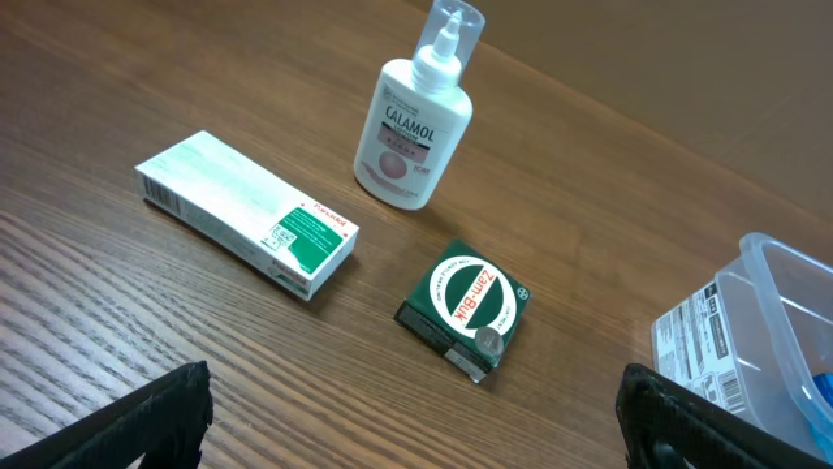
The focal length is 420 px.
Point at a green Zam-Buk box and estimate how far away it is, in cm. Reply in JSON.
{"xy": [461, 310], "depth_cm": 24.5}
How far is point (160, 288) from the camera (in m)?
0.221
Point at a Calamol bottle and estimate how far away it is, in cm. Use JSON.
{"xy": [421, 106], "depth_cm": 25.2}
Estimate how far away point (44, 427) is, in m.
0.170
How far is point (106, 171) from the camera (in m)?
0.254
